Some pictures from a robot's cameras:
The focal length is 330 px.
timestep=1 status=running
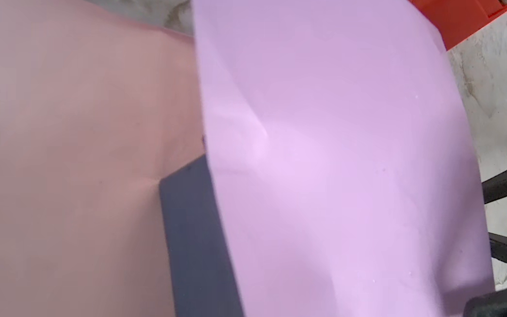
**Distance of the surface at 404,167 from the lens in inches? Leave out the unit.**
4.3

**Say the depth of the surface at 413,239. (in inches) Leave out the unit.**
4.2

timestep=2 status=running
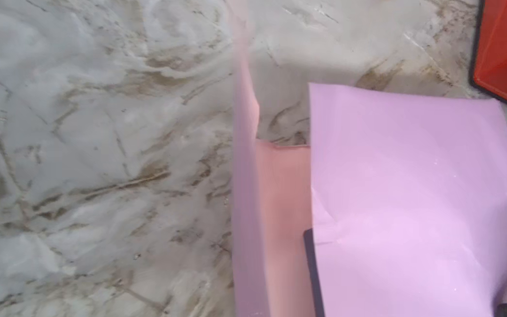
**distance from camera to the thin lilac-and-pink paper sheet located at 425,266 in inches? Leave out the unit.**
6.1

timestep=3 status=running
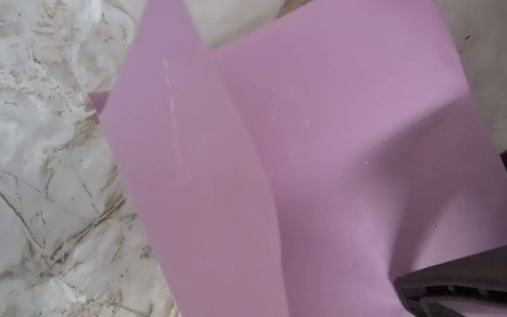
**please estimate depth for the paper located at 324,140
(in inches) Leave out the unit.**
5.2

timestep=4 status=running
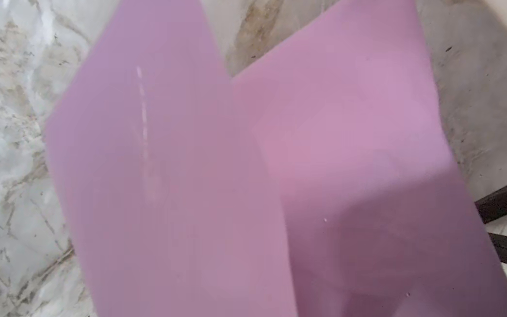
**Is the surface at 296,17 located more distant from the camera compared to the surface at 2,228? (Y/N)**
N.

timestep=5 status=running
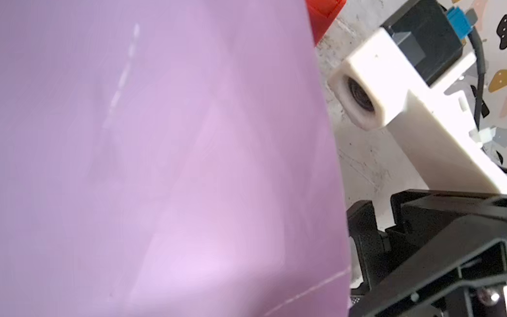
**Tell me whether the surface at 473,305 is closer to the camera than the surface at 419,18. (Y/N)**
Y.

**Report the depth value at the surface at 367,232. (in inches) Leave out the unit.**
7.0

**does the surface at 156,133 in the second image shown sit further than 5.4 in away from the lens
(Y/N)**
Y.

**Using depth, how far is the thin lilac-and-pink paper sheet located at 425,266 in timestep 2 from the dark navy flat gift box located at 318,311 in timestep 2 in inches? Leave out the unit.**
2.5

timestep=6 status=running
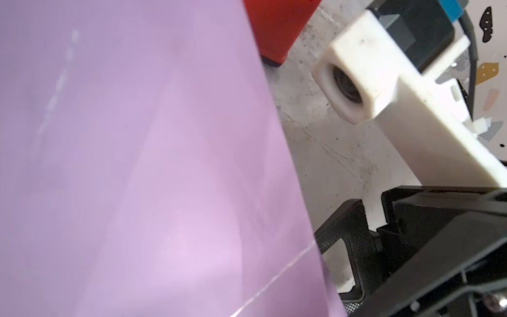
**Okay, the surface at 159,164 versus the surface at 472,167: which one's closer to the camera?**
surface at 159,164

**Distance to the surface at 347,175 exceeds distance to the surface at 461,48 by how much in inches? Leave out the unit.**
5.2

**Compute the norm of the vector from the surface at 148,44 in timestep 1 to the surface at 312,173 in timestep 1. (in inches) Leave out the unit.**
4.1

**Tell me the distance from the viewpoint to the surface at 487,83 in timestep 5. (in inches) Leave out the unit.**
20.0

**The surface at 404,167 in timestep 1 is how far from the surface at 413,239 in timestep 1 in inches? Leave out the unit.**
1.0

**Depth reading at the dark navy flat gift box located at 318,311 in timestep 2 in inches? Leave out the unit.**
5.7

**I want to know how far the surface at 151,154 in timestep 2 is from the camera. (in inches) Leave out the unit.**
9.1

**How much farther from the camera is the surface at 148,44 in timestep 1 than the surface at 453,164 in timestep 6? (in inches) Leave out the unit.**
1.1

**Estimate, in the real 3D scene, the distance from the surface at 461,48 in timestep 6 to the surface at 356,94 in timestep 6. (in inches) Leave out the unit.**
1.7

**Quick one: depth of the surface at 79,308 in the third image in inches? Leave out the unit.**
10.2

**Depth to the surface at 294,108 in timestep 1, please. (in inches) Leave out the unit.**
3.1

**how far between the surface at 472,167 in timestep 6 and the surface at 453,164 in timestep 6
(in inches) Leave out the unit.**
0.4

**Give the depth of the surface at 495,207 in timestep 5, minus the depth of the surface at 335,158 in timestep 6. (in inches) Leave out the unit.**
-5.9

